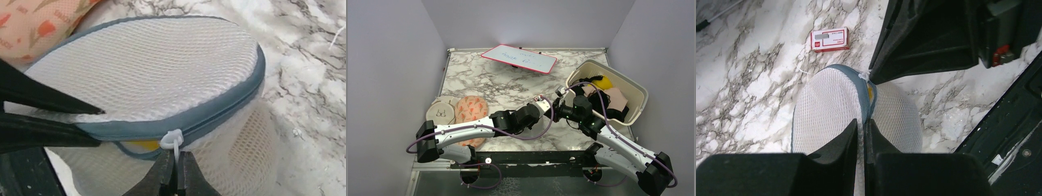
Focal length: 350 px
How distant is the point at (30, 136) from the mustard-yellow bra seen at (147, 147)?

~4.8 centimetres

What is the distance between the camera and the mustard-yellow bra seen at (147, 147)?

~15.4 centimetres

If I'm looking through this camera, how far away is the point at (39, 4)?

~43.1 centimetres

What depth does the camera see the point at (24, 111) at?

~14.7 centimetres

